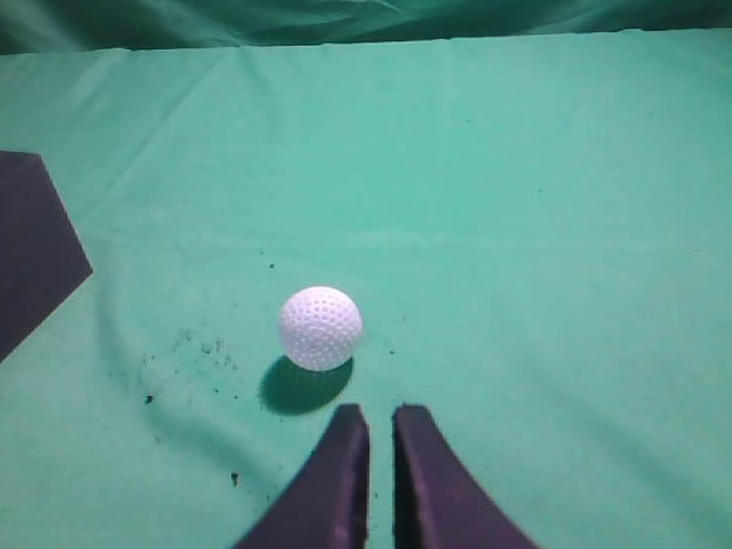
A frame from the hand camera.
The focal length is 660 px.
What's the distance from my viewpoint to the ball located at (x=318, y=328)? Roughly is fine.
29 centimetres
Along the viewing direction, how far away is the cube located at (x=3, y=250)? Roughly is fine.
34 centimetres
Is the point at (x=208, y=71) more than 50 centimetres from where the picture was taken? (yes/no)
yes
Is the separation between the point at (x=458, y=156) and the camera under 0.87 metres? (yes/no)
yes
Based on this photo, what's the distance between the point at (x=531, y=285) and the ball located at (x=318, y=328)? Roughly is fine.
12 centimetres
